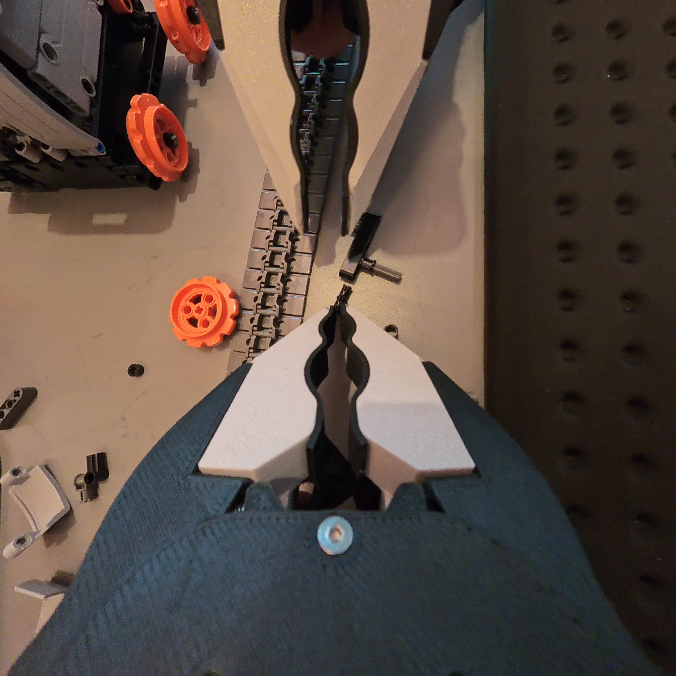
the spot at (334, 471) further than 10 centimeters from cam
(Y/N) Y
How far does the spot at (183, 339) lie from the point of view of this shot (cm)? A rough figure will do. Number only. 16
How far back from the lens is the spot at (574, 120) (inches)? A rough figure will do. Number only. 5
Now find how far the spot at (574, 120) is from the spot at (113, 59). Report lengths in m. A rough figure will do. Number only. 0.25
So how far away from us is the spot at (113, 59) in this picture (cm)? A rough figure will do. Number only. 16
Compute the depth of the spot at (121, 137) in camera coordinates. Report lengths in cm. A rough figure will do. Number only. 16
